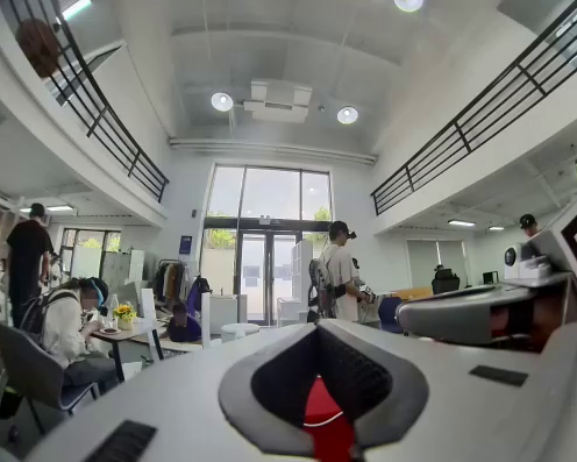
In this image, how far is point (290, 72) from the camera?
326.6 centimetres

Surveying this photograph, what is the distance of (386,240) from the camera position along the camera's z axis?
448.3cm

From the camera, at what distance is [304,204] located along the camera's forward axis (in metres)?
4.786

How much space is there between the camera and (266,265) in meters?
4.335

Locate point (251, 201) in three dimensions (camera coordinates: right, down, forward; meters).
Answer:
(-0.977, -0.774, 4.626)

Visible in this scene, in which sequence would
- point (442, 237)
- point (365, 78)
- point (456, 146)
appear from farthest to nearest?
point (442, 237)
point (365, 78)
point (456, 146)

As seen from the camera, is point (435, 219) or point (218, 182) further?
point (218, 182)

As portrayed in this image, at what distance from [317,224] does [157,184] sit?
13.525 feet

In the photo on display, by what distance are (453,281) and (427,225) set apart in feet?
9.021

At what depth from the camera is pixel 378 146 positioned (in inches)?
173.54

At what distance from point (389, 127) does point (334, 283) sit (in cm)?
454.2

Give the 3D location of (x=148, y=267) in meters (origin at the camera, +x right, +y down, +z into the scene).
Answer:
(-3.066, 0.758, 3.304)

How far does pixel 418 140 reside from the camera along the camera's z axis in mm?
2951

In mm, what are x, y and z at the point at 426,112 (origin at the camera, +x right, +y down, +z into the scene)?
(2811, -2548, 2615)

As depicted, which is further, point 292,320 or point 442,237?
point 442,237

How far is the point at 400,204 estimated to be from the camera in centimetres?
355.9

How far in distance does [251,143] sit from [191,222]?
2455mm

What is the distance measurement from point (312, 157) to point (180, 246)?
4169mm

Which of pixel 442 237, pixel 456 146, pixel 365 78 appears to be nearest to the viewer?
pixel 456 146

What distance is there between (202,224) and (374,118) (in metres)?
5.400

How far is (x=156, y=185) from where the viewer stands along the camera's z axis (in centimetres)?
364.4

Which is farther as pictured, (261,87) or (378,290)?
(378,290)

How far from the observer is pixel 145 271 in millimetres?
3227
